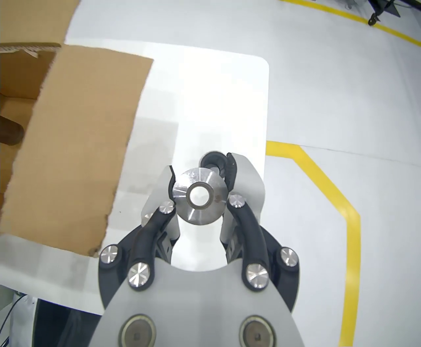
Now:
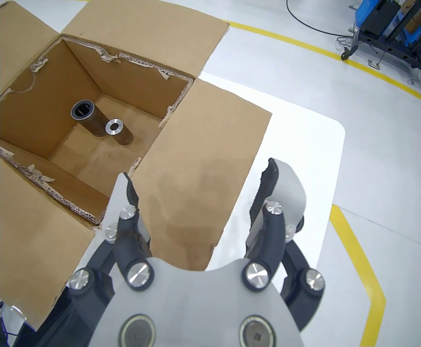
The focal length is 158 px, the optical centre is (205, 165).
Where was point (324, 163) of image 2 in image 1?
[253, 103]
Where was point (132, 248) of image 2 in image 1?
on the gripper
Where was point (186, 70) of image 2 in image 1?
[50, 39]
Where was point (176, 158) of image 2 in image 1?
[53, 137]
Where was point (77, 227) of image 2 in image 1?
out of view
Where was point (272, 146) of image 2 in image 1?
[197, 100]
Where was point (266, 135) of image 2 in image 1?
[189, 90]
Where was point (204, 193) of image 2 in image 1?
[89, 163]
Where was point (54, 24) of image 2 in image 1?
out of view
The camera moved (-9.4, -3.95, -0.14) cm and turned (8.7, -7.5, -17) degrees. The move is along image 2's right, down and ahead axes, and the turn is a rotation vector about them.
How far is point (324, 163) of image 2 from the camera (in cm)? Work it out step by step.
Match in image 1: (253, 103)
Lens distortion: too large to triangulate
Depth by eye ~ 34.7 cm
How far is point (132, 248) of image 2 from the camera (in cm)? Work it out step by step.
Match in image 1: it moves with the camera, so can't triangulate
Depth by eye ~ 6.8 cm
